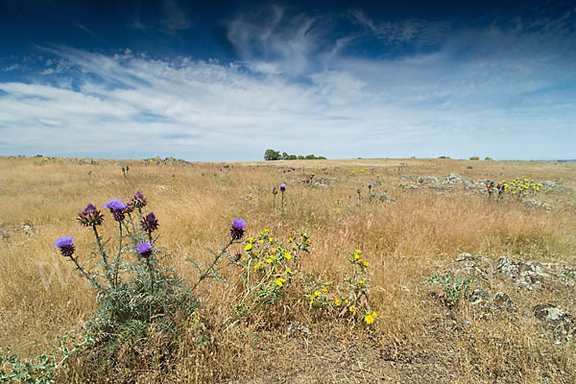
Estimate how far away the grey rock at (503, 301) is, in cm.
229.1
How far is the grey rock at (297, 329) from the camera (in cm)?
220.5
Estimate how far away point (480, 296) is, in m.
2.40
